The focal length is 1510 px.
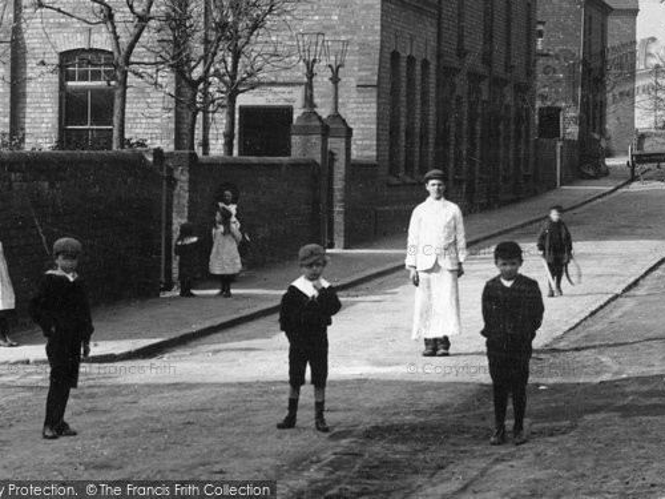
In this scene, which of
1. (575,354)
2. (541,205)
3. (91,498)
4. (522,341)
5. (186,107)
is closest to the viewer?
(91,498)

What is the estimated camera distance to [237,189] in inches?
988

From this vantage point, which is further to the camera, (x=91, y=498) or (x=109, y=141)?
(x=109, y=141)

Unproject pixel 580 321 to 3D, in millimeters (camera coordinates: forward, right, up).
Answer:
(18680, 3058, -886)

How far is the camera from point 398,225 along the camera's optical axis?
115ft

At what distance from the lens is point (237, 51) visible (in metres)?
29.3

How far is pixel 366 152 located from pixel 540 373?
19511 millimetres

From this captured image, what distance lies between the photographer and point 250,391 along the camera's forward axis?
42.2 feet

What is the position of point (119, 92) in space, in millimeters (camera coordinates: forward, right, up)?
(25489, -3605, 2651)

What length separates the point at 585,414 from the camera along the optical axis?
37.5 ft

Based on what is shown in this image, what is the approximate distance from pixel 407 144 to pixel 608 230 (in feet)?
17.1

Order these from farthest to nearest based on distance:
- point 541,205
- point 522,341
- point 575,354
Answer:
point 541,205
point 575,354
point 522,341

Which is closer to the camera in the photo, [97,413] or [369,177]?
[97,413]

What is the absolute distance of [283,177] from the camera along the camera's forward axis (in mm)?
27616

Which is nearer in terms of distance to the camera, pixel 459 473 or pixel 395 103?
pixel 459 473

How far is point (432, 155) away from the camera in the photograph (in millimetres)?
38159

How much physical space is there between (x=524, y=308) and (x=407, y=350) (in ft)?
18.1

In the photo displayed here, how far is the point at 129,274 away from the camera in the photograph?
21310mm

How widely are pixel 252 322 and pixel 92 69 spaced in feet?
49.2

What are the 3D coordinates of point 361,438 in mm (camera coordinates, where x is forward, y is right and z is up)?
(10464, 198, -1307)

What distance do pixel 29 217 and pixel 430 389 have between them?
22.4 ft

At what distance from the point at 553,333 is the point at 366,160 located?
1607 centimetres

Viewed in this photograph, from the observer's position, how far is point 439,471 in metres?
9.34
